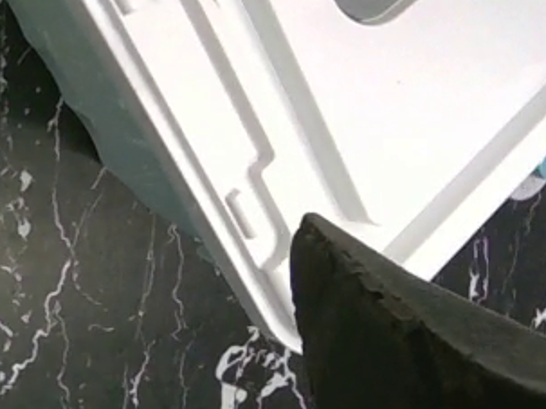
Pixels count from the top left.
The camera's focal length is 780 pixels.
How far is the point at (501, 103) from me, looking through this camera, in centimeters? Approximately 26.6 cm
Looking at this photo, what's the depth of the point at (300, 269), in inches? Approximately 5.9 in
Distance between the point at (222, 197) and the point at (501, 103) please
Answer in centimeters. Approximately 10.8 cm
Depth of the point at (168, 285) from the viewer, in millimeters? Approximately 394 mm
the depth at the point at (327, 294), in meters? Approximately 0.132 m
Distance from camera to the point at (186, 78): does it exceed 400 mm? No
